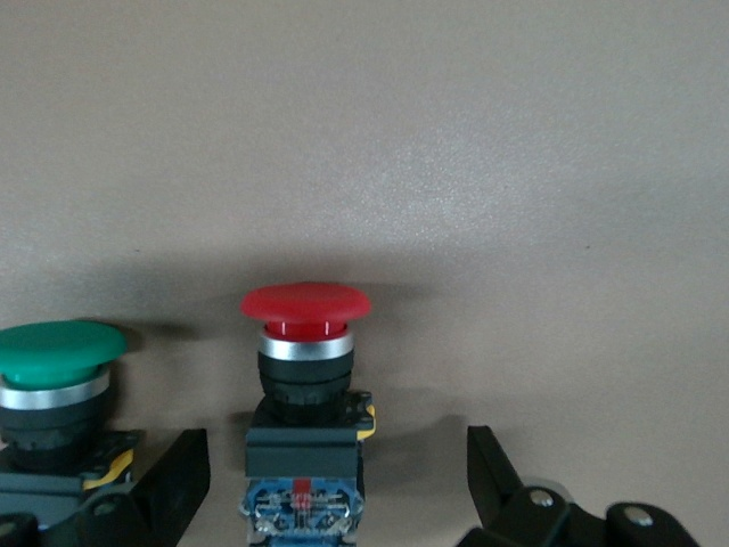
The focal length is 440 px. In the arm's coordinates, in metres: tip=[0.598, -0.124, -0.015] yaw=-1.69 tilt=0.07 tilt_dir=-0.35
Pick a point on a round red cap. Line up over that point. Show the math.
Round red cap: pixel (308, 312)
Spot straight below the gripper: (338, 435)
Error right in the image ≈ -0.007 m
Error up in the image ≈ 0.050 m
Image right, in the arm's axes = (cos(yaw), sin(yaw)) = (cos(-1.69), sin(-1.69)) = (-0.119, -0.993)
Image up, in the arm's axes = (-sin(yaw), cos(yaw)) = (0.993, -0.119)
Move = error right · image right + error up · image up = -0.007 · (-0.119, -0.993) + 0.050 · (0.993, -0.119) = (0.050, 0.001) m
Goal = tip + move = (0.598, -0.124) + (0.050, 0.001) = (0.648, -0.123) m
Distance to move = √(0.050² + 0.001²) = 0.050 m
Lined up already (within 0.02 m)? 0.050 ≥ 0.02, so no
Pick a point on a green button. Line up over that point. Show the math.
Green button: pixel (57, 353)
Spot straight below the gripper: (338, 435)
Error right in the image ≈ -0.083 m
Error up in the image ≈ 0.038 m
Image right, in the arm's axes = (cos(yaw), sin(yaw)) = (cos(-1.69), sin(-1.69)) = (-0.119, -0.993)
Image up, in the arm's axes = (-sin(yaw), cos(yaw)) = (0.993, -0.119)
Move = error right · image right + error up · image up = -0.083 · (-0.119, -0.993) + 0.038 · (0.993, -0.119) = (0.048, 0.078) m
Goal = tip + move = (0.598, -0.124) + (0.048, 0.078) = (0.646, -0.046) m
Distance to move = √(0.048² + 0.078²) = 0.092 m
Lined up already (within 0.02 m)? 0.092 ≥ 0.02, so no
